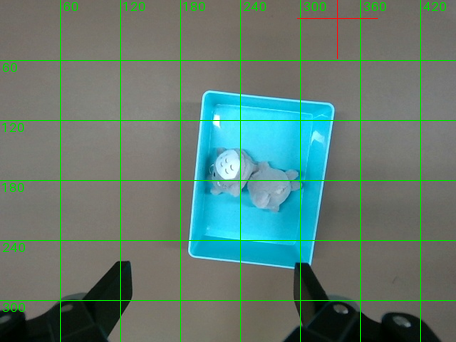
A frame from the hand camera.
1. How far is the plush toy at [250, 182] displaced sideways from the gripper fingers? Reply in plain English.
Taken left-right from the claw, the plush toy at [250, 182] is located 0.051 m right.
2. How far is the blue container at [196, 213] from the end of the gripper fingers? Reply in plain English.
Straight-line range from the fingertips to the blue container at [196, 213]: 0.401 m.
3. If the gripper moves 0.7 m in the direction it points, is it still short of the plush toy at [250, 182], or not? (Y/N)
N
